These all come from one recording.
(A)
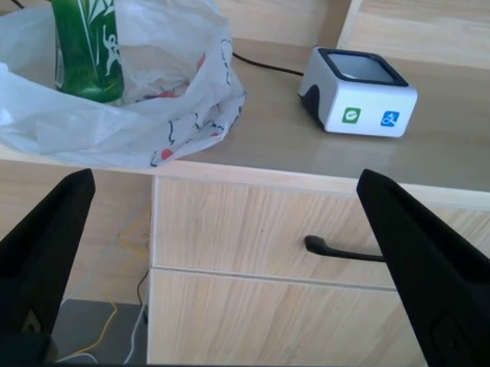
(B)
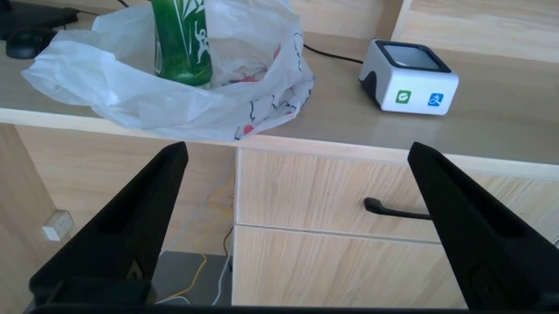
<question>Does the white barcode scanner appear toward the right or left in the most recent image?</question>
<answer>right</answer>
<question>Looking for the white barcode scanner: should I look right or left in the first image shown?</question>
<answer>right</answer>
